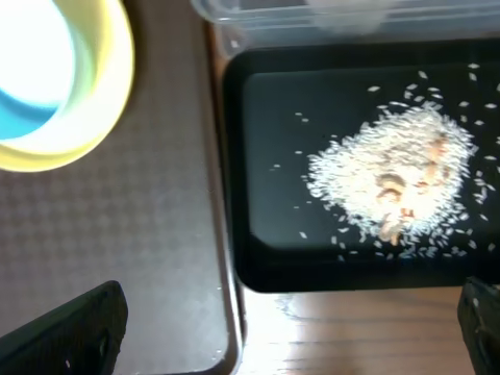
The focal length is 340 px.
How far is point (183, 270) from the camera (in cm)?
31.1
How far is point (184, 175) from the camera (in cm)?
29.8
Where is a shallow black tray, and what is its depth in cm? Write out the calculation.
Position in the image: (242, 156)
Edge pixels: (404, 44), (414, 287)
Size in pixels = sqrt((414 - 404)^2 + (287 - 44)^2) = 243 px
Physical size ≈ 19.9 cm
Distance from the camera = focal length * physical size / size in pixels = 340 * 19.9 / 243 = 27.8 cm
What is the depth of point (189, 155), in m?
0.29
